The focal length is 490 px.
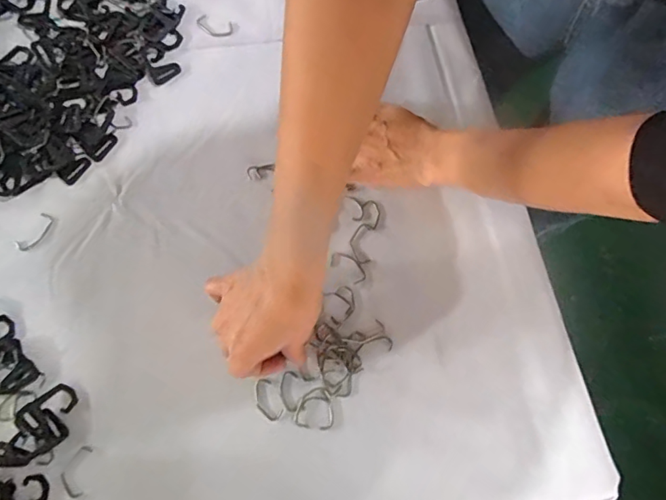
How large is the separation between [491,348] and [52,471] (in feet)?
1.21

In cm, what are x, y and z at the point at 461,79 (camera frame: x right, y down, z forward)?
(13.0, -17.2, 49.1)

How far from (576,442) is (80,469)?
39.9 cm

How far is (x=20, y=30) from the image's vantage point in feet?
1.65

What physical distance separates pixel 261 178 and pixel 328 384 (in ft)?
0.65

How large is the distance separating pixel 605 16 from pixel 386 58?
226 mm

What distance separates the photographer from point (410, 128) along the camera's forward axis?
428 mm

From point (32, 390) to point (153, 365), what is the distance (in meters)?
0.10

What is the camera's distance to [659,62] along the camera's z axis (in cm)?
37.4

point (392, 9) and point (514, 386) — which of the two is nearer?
point (392, 9)

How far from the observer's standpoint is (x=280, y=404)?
1.336 ft

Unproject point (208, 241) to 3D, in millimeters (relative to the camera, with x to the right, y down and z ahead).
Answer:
(-115, -8, 453)

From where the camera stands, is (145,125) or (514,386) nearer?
(514,386)

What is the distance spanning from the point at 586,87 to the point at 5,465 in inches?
22.61

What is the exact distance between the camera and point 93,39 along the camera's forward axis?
19.62 inches

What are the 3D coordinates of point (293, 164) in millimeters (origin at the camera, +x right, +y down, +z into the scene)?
(-24, -51, 297)

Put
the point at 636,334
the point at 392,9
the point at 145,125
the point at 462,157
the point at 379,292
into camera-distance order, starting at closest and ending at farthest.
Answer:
the point at 392,9 < the point at 462,157 < the point at 379,292 < the point at 145,125 < the point at 636,334

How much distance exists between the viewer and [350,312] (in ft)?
1.40

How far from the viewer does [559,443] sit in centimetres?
39.7

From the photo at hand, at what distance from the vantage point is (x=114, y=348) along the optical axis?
1.373ft

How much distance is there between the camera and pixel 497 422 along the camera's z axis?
40.1cm

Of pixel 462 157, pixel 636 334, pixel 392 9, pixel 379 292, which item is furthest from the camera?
pixel 636 334

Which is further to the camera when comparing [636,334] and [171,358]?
[636,334]
